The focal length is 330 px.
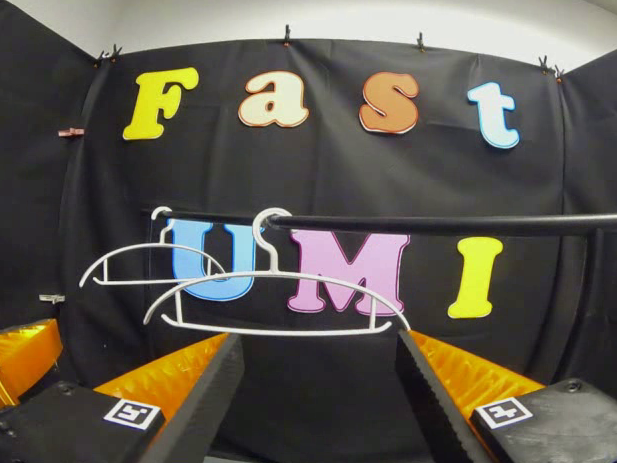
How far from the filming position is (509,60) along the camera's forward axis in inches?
38.11

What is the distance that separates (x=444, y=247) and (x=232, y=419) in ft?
3.404

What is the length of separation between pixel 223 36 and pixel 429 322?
63.02 inches

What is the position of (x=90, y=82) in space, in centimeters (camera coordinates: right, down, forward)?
(-99.0, -71.0, 103.9)

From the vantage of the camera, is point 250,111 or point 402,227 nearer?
point 402,227

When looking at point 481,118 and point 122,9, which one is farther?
point 122,9

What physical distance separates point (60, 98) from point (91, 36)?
71.1cm

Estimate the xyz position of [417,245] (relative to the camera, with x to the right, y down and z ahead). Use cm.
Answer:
(33.2, 5.4, 94.3)

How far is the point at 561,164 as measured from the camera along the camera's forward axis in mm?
899

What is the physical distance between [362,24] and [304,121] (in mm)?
763

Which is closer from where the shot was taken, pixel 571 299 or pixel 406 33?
pixel 571 299

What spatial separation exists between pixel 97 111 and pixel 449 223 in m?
1.333

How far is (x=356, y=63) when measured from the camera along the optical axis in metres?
0.995

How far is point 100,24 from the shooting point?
46.74 inches

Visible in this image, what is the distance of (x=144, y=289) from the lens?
99.8 cm

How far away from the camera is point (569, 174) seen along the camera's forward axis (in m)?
0.875

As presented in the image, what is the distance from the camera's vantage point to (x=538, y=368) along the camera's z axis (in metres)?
0.863

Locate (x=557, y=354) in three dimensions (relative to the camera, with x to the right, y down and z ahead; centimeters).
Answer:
(86.2, 53.3, 80.4)

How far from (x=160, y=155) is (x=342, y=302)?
0.816 m

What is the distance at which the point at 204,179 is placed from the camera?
98.7 centimetres

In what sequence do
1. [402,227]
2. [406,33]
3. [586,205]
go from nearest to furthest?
[402,227], [586,205], [406,33]

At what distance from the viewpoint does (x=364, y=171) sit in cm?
95.3

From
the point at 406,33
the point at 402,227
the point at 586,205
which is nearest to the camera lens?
the point at 402,227
